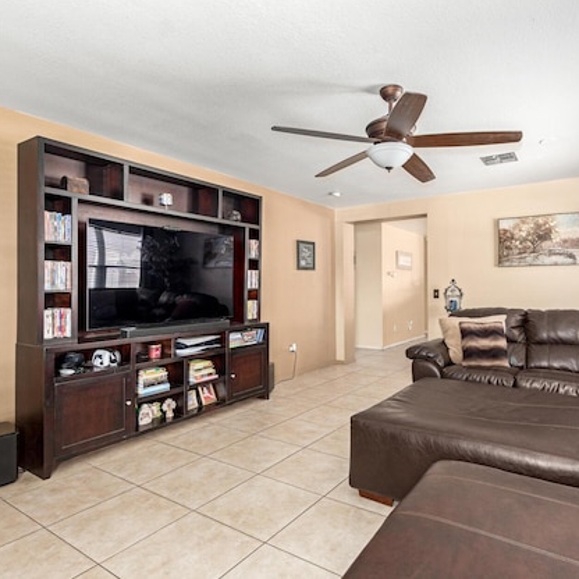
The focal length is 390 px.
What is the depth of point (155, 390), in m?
3.06
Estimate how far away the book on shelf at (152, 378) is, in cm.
310.4
